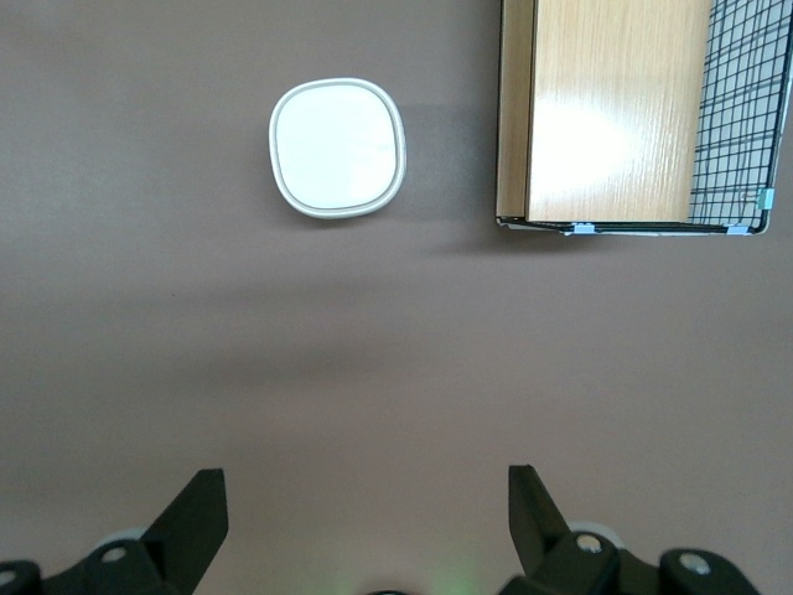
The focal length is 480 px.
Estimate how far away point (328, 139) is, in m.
0.463
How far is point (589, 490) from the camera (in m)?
0.685
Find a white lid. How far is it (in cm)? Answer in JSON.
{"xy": [337, 135], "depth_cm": 46.2}
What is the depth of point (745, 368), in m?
0.654
